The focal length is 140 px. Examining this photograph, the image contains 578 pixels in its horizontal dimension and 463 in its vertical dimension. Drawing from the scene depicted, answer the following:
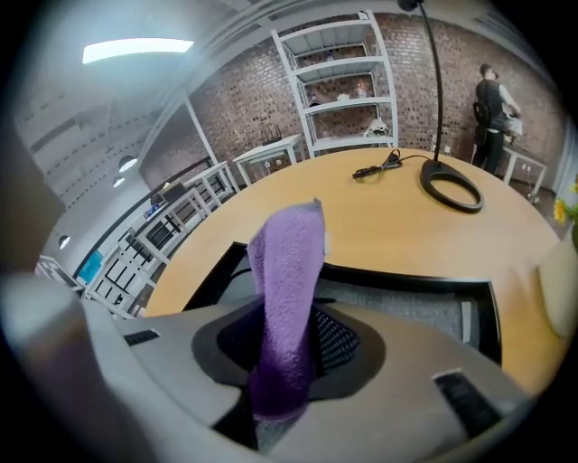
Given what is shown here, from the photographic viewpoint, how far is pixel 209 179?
2.69 m

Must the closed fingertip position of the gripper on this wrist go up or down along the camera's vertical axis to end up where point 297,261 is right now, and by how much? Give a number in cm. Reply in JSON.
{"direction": "up", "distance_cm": 3.2}

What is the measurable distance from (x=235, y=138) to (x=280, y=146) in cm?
151.2

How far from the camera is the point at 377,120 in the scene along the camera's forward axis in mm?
1148

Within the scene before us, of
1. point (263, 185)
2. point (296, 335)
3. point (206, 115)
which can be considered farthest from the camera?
point (206, 115)

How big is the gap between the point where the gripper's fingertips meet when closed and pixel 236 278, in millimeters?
88

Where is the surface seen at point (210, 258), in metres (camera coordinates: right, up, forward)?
(-0.144, -0.054, 0.222)

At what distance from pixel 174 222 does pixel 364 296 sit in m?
2.89

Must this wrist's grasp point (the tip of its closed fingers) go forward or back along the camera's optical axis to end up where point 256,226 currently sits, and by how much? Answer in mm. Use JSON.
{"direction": "forward", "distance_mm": 146}

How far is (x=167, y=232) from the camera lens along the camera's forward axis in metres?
2.06

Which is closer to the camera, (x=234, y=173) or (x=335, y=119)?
(x=335, y=119)

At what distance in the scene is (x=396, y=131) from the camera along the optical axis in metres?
1.00

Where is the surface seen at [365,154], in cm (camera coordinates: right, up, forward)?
(26.5, 26.3, 41.2)

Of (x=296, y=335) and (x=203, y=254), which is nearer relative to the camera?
(x=296, y=335)

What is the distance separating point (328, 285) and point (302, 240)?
79 millimetres

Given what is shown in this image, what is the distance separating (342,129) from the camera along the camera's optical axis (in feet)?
5.33

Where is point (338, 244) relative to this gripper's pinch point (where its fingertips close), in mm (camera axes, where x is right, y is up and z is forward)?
(72, 31, 71)

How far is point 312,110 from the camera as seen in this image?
1135 millimetres

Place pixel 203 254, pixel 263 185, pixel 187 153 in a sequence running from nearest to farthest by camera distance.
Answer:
pixel 203 254, pixel 263 185, pixel 187 153

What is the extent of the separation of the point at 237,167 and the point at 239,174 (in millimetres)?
149

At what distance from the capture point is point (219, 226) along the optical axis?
0.997 ft

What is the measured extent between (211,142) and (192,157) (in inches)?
29.93

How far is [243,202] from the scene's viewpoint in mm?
373

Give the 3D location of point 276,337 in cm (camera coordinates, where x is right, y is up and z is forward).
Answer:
(-1.0, -7.6, 7.9)

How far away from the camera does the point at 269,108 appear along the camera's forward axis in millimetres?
1708

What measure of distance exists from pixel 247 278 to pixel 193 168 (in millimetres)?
3221

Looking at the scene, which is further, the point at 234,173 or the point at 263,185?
the point at 234,173
